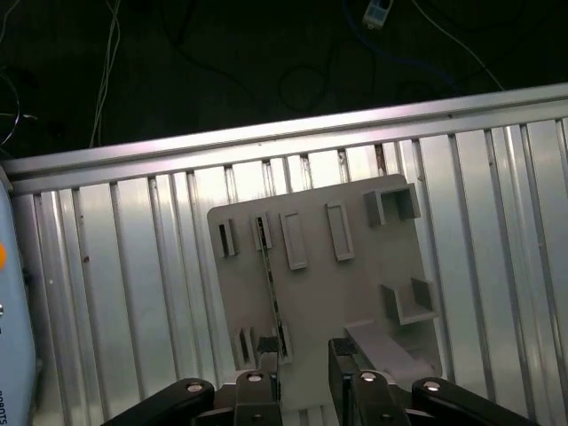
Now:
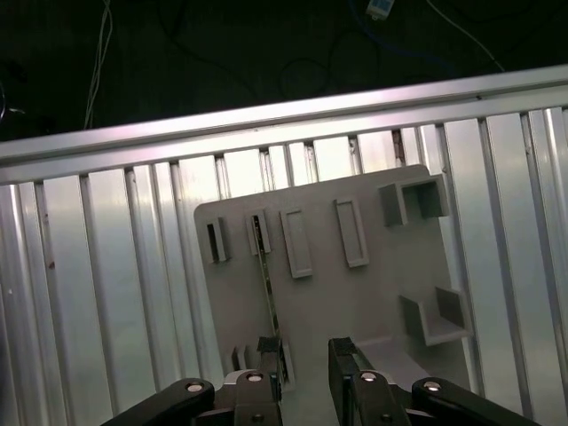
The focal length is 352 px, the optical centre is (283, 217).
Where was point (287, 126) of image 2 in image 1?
[286, 141]
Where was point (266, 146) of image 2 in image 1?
[268, 158]
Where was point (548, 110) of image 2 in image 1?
[508, 127]
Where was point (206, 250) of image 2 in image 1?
[218, 246]
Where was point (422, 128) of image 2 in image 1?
[400, 142]
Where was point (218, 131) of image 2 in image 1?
[227, 145]
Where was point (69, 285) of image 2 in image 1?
[101, 276]
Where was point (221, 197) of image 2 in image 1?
[230, 201]
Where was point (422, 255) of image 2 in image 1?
[399, 250]
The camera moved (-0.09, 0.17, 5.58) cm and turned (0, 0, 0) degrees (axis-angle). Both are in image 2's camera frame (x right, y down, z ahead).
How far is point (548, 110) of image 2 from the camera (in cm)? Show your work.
In image 1: (508, 127)
Lens distortion: small
Without the rotation = (508, 127) rotated by (0, 0, 0) degrees = (508, 127)
Shift in x = 508 - 548 = -40 px
Pixels from centre = 508 - 283 = 225 px
Depth = (focal length * move right - pixels from centre * move ahead) / shift = (352 * (-0.09) - 225 * 5.58) / (-40) = (-31.68 - 1255.5) / (-40) = -1287.18 / (-40) = 32.2 cm
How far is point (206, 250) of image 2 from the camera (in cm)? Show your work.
In image 1: (218, 246)
Lens distortion: small
Without the rotation = (218, 246) rotated by (0, 0, 0) degrees = (218, 246)
Shift in x = 218 - 206 = 12 px
Pixels from centre = 218 - 283 = -65 px
Depth = (focal length * move right - pixels from centre * move ahead) / shift = (352 * (-0.09) - (-65) * 5.58) / 12 = (-31.68 - (-362.7)) / 12 = 331.02 / 12 = 27.6 cm
